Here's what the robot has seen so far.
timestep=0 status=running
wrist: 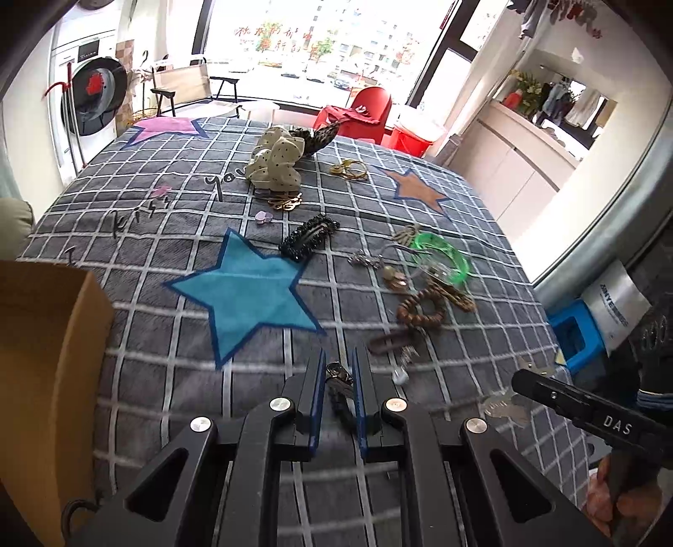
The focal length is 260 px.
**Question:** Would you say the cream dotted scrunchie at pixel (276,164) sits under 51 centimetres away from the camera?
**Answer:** Yes.

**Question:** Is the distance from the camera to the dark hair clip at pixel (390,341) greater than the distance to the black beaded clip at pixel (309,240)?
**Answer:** No.

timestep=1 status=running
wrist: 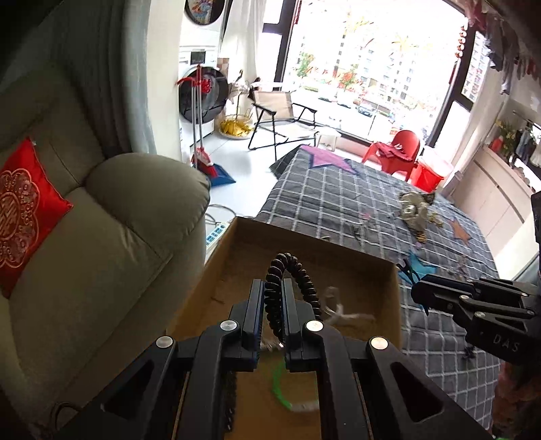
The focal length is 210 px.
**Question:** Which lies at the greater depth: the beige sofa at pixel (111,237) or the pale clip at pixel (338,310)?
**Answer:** The beige sofa.

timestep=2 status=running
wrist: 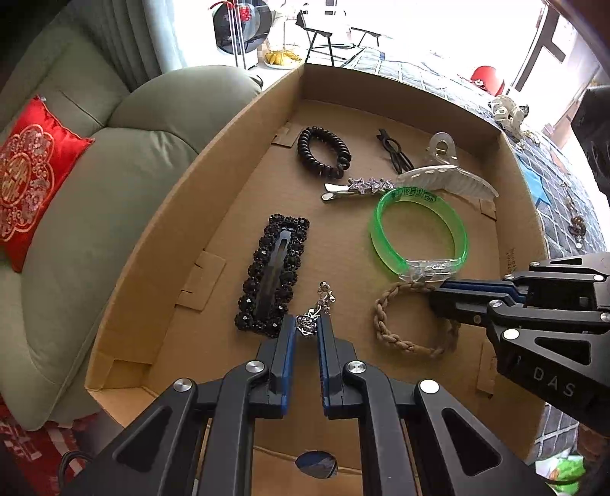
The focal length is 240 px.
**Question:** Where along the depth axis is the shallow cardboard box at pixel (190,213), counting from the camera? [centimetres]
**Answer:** 12.5 centimetres.

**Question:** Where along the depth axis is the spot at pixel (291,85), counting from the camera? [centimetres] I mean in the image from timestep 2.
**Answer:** 18.6 centimetres.

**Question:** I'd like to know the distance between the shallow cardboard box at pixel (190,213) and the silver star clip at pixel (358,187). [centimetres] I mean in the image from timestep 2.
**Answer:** 11.6 centimetres.

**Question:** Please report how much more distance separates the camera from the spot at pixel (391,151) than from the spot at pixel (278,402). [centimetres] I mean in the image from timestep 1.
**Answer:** 128.2 centimetres.

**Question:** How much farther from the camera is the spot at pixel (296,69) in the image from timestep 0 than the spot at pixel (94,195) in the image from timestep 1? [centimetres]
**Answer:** 94.6 centimetres.

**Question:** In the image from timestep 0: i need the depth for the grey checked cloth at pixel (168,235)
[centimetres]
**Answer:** 20.6 centimetres.

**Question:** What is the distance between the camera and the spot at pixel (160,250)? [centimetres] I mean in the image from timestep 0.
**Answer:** 19.6 centimetres.

